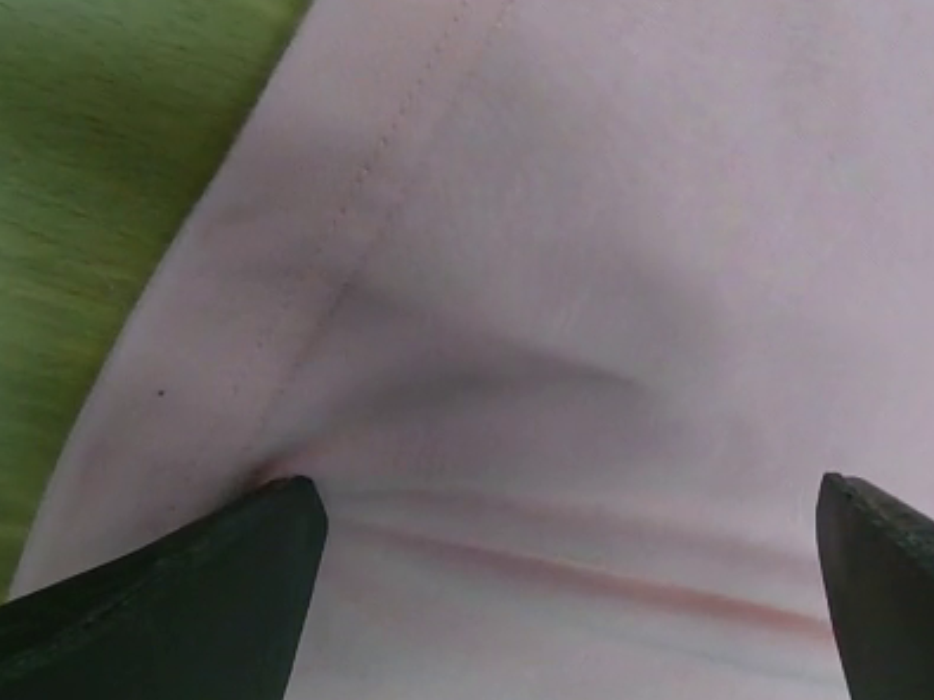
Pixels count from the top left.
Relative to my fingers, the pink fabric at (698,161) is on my right.
